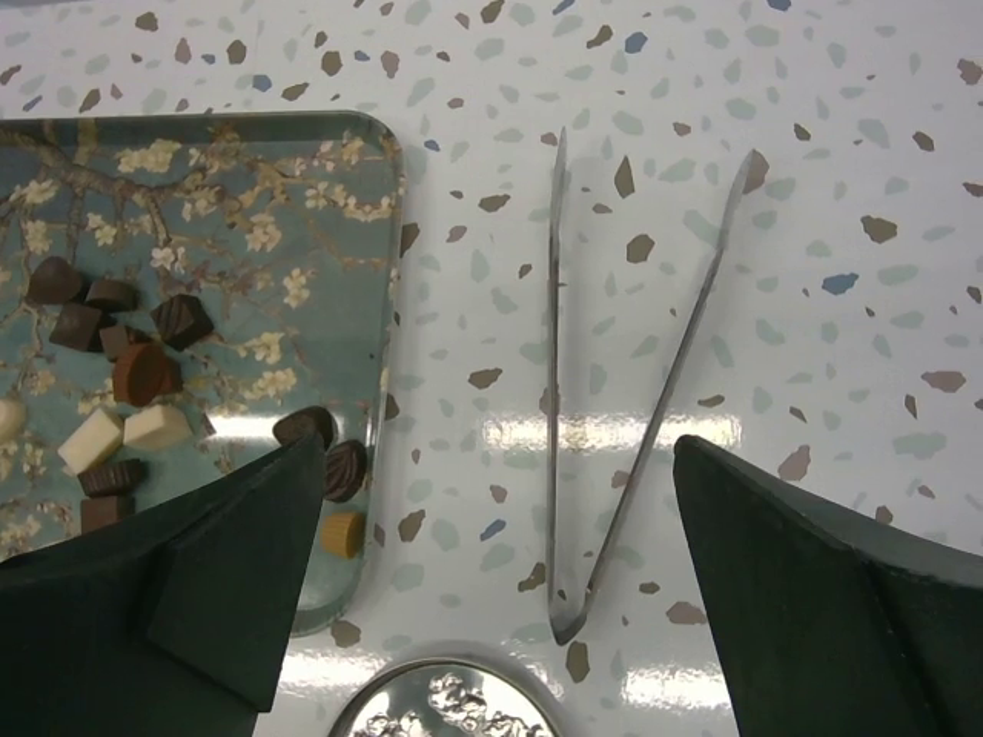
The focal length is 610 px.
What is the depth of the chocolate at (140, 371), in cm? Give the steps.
Actual size: about 3.5 cm
Endpoints: (140, 344), (140, 406)
Size in the image = 406 - 344 = 62 px
Distance = focal length * actual size / size in the image = 610 * 3.5 / 62 = 34.4 cm
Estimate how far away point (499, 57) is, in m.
0.382
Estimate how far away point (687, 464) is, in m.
0.142
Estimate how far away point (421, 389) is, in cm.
35.0
